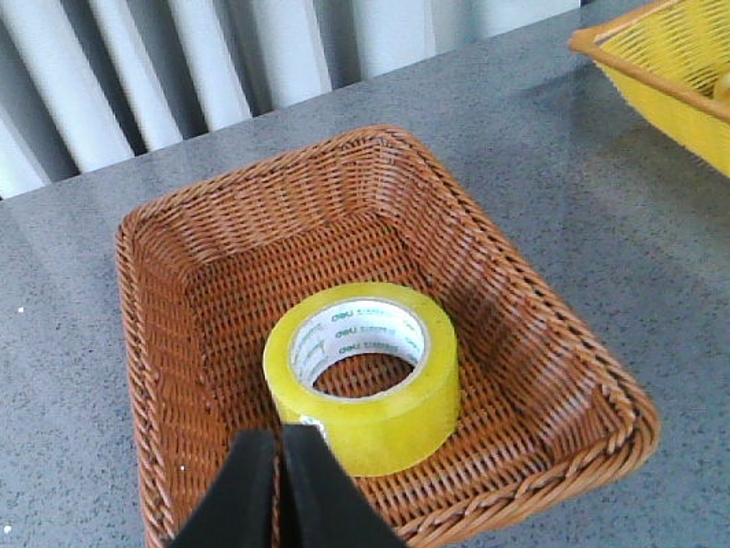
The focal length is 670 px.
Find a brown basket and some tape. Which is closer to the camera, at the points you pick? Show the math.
Brown basket: pixel (356, 206), depth ≈ 54.5 cm
Tape: pixel (380, 433), depth ≈ 34.2 cm
Compare the depths: 34.2 < 54.5
Closer to the camera: tape
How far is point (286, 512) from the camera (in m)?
0.098
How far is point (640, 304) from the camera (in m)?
0.441
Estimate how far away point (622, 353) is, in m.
0.418
